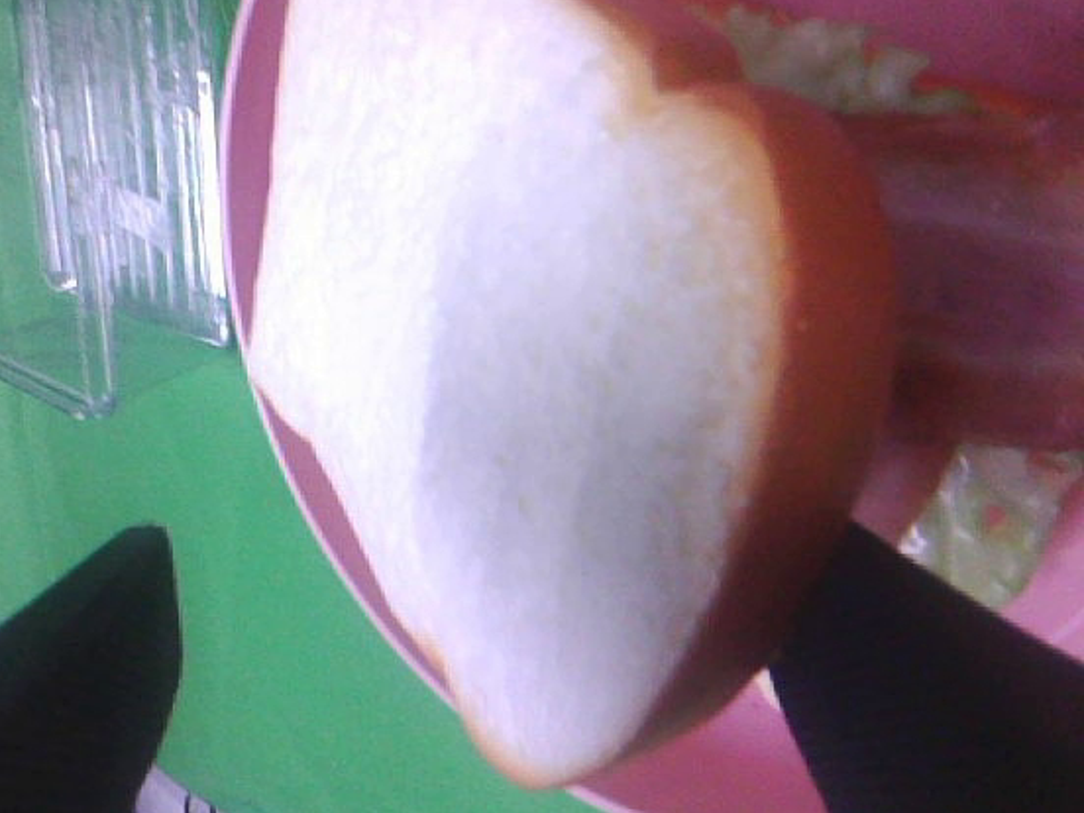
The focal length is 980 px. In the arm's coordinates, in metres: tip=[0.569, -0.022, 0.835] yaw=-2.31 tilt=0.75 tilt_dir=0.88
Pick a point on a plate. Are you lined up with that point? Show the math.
Plate: at (733, 776)
Spot straight below the gripper: (785, 360)
Offset right in the picture ≈ 0.013 m (as if seen from straight overhead; perspective puts the point's pixel left of the landing spot)
Offset up in the picture ≈ -0.072 m
Picture right, in the arm's axes = (cos(yaw), sin(yaw)) = (cos(-2.31), sin(-2.31)) = (-0.674, -0.739)
Picture up, in the arm's axes = (-sin(yaw), cos(yaw)) = (0.739, -0.674)
Move = offset right × picture right + offset up × picture up = 0.013 × (-0.674, -0.739) + (-0.072) × (0.739, -0.674) = (-0.062, 0.039) m
New position = tip + move = (0.569, -0.022) + (-0.062, 0.039) = (0.507, 0.017) m
Distance to move = √((-0.062)² + 0.039²) = 0.073 m
Lined up (within 0.02 m)? 0.073 ≥ 0.02, so no
